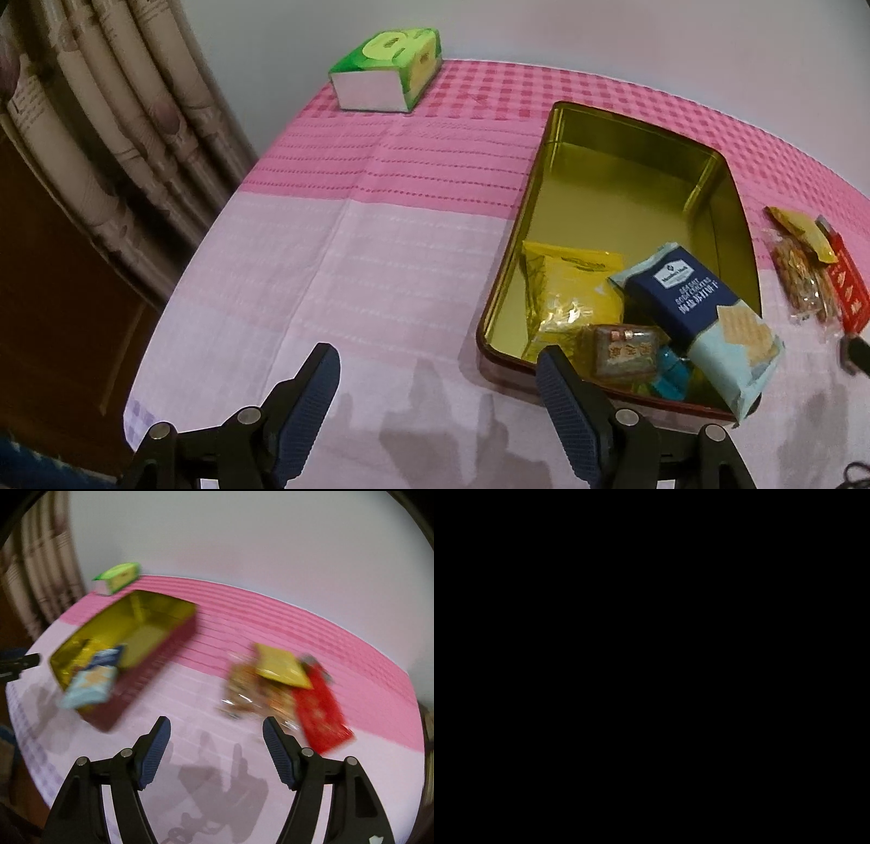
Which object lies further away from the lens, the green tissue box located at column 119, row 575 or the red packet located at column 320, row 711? the green tissue box
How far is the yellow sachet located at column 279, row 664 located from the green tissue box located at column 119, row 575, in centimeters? roughly 48.8 cm
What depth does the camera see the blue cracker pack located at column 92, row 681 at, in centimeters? roughly 14.9 cm
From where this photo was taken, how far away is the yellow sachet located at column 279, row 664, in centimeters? roughly 20.6 cm
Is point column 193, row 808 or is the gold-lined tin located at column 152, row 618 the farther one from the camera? the gold-lined tin located at column 152, row 618
